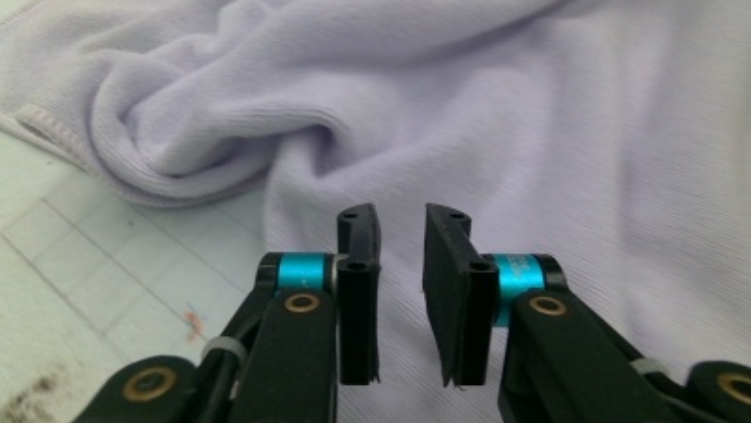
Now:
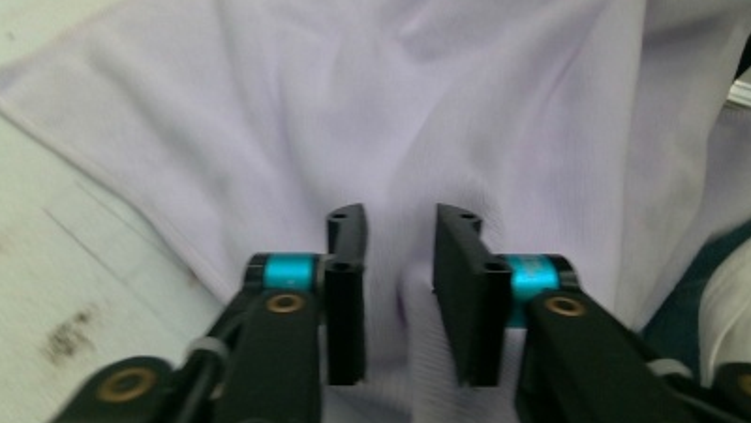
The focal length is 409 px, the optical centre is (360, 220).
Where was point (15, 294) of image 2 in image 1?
out of view
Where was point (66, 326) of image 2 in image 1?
[23, 397]
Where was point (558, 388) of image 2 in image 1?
on the gripper
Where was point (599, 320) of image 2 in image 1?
on the gripper
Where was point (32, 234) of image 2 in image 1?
out of view
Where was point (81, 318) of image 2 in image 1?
[44, 386]
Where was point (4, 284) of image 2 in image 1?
out of view
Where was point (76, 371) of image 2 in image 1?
out of view
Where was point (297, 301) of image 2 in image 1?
on the gripper
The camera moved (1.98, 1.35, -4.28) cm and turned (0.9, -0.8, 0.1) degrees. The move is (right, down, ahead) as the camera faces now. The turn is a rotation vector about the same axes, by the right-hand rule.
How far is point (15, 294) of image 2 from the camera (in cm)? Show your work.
Same point in image 1: out of view, so can't triangulate
Depth by eye ≈ 18.3 cm
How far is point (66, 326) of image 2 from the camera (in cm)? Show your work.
Same point in image 1: (23, 397)
Lens distortion: small
Without the rotation = (23, 397) rotated by (-0.9, 0.8, -0.1) degrees = (31, 403)
Shift in y = 403 - 326 = 77 px
Pixels from centre = 403 - 220 = 183 px
Depth = (focal length × move down - pixels from centre × move ahead) / shift = (409 × 1.35 - 183 × (-4.28)) / 77 = (552.15 - (-783.24)) / 77 = 1335.39 / 77 = 17.3 cm
